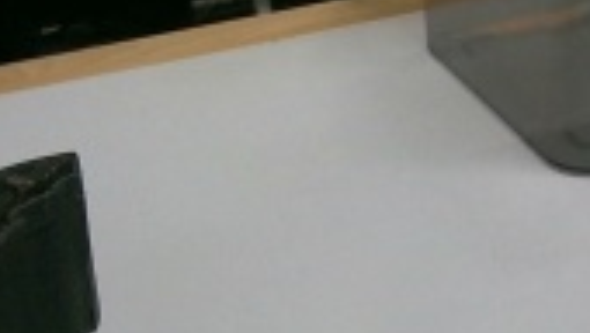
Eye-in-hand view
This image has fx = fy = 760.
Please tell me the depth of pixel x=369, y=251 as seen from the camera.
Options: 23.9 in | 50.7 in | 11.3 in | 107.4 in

11.3 in

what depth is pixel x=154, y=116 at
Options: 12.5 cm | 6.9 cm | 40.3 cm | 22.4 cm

40.3 cm

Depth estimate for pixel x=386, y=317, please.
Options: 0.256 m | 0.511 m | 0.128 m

0.256 m

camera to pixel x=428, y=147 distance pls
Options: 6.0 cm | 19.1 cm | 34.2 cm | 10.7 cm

34.2 cm

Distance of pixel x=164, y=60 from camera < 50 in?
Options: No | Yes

Yes

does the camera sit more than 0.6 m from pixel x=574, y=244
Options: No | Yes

No

